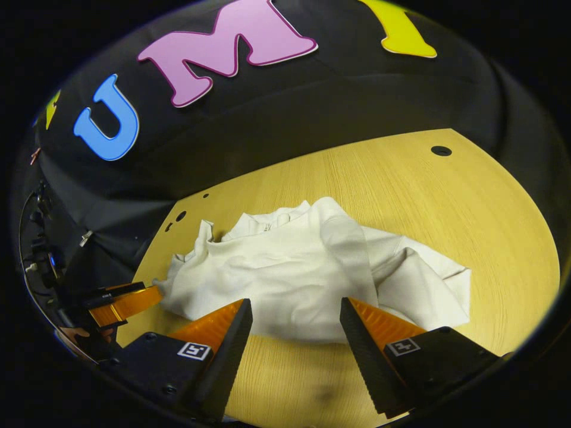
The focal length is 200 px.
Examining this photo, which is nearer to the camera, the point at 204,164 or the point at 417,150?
the point at 417,150

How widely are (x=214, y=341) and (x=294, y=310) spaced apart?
186 mm

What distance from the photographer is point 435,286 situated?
16.7cm

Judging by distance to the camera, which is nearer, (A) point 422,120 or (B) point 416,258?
(B) point 416,258

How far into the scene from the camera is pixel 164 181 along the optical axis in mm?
630

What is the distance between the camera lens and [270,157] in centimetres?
57.1

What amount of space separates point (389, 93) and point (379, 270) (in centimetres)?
49.3

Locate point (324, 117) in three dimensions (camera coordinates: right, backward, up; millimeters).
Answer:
(101, -440, 290)

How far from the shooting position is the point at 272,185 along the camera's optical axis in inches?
21.32

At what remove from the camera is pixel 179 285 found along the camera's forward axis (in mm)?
344

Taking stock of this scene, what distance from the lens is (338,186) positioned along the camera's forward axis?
417 millimetres

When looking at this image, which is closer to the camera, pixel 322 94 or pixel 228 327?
pixel 228 327

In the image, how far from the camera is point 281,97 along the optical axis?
1.260 feet

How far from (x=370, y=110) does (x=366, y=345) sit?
21.75 inches

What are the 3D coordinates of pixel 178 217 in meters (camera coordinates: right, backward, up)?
(-0.437, -0.689, -0.015)

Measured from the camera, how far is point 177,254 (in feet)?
1.640

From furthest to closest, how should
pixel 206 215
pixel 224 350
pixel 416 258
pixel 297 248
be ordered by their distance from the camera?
pixel 206 215, pixel 297 248, pixel 416 258, pixel 224 350

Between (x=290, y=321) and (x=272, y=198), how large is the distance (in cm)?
34.4

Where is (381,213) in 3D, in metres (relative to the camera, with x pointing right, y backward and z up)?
(0.171, -0.310, 0.003)

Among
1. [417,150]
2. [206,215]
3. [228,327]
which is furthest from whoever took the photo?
[206,215]

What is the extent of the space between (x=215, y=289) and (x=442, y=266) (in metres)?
0.377

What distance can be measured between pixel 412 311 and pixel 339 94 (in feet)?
1.690

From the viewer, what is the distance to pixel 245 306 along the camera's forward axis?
0.410ft
